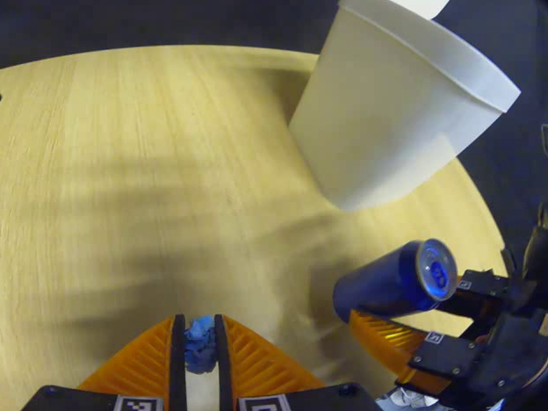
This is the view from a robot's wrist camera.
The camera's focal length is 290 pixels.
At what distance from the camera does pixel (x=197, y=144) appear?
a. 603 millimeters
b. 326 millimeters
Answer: b
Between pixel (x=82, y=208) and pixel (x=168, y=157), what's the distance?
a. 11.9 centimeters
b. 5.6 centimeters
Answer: a
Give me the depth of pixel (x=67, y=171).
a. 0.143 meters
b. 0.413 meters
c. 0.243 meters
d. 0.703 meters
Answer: c
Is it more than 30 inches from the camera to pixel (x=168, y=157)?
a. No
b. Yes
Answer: a
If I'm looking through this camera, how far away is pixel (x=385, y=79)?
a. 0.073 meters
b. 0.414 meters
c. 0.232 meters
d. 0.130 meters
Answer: c
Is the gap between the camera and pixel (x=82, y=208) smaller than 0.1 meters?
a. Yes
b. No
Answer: b
